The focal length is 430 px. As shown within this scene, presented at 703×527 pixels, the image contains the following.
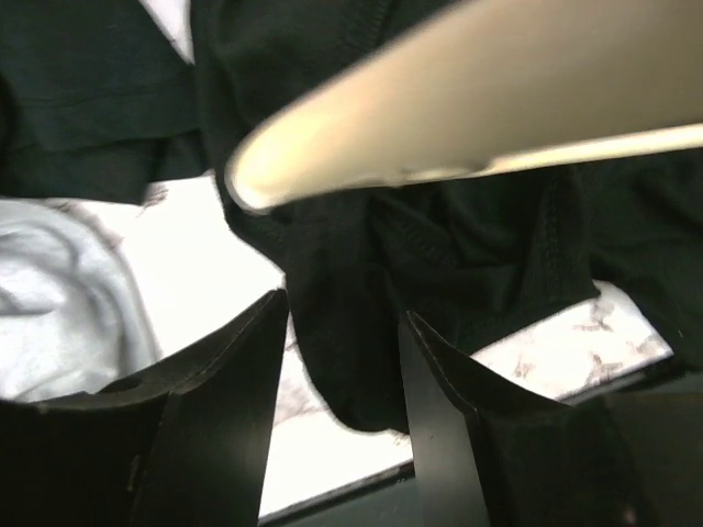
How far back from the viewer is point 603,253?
0.485ft

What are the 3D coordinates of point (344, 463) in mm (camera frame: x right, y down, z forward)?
(-5, 100, 219)

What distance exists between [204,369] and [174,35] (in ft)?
0.521

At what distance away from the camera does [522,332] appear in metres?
0.191

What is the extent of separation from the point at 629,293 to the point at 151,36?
200 millimetres

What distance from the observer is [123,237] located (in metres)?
0.211

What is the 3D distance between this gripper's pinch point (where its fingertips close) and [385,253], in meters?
0.043

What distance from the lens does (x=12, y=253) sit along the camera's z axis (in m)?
0.201

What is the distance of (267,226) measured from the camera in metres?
0.186

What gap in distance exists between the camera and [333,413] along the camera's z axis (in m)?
0.184

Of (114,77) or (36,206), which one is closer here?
(114,77)

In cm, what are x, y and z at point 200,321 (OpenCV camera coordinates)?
(-7.7, 2.6, 21.4)

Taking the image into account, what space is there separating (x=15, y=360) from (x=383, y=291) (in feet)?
0.552

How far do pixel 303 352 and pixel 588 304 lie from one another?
0.124m

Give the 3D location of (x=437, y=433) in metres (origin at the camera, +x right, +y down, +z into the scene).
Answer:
(0.015, 0.030, 0.077)

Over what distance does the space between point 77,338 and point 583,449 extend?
0.709ft

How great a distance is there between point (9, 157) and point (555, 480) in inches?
9.61

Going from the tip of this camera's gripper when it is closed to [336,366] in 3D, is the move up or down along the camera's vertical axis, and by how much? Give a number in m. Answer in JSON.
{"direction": "down", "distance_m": 0.022}

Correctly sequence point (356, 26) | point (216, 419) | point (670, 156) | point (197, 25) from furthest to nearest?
point (197, 25)
point (670, 156)
point (356, 26)
point (216, 419)

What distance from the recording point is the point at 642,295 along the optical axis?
0.161 meters

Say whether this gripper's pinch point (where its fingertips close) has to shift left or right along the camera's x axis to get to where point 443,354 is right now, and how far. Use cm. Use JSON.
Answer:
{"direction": "right", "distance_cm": 2.8}

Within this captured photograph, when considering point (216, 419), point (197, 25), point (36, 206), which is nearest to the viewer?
point (216, 419)

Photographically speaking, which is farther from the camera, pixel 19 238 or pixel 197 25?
pixel 19 238

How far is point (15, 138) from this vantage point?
0.188 m

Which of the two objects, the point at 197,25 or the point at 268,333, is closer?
the point at 268,333

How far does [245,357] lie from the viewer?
0.105 meters

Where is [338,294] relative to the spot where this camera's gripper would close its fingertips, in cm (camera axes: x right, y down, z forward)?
(0.0, -0.8, 3.1)
